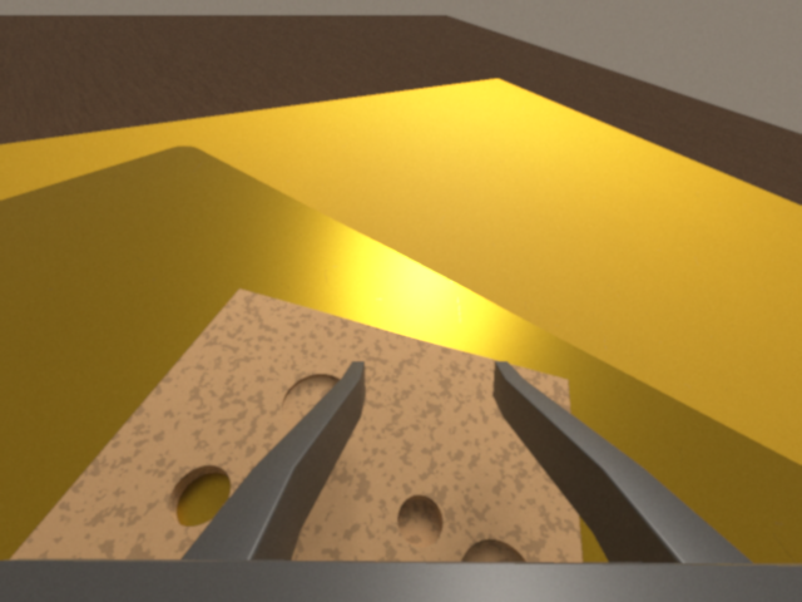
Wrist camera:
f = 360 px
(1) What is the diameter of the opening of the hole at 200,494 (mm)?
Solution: Approximately 22 millimeters
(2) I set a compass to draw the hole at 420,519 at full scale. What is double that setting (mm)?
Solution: Approximately 18 millimeters
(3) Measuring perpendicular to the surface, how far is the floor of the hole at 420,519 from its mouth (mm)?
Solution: Approximately 6 millimeters
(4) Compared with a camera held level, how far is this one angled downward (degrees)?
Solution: Approximately 46°
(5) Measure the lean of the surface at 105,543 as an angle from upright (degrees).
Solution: Approximately 90°
